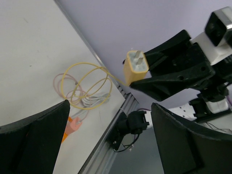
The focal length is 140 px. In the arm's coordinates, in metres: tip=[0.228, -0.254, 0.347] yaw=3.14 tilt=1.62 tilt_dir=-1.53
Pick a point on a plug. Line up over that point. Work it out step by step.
Plug: at (136, 66)
Where the gripper would land: (7, 164)
Offset right in the image ~ 0.032 m
Offset up in the image ~ 0.078 m
Image right, in the arm's axes = (cos(yaw), sin(yaw)) = (cos(3.14), sin(3.14)) = (-1.000, 0.002)
Image up, in the arm's axes = (-sin(yaw), cos(yaw)) = (-0.002, -1.000)
Move = offset right * image right + offset up * image up = 0.032 * (-1.000, 0.002) + 0.078 * (-0.002, -1.000) = (-0.032, -0.078) m
Target = tip + move = (0.228, -0.254) + (-0.032, -0.078) = (0.196, -0.332) m
Distance to move = sqrt((-0.032)**2 + (-0.078)**2) = 0.084 m
Lined up already (within 0.02 m)? 0.084 >= 0.02, so no
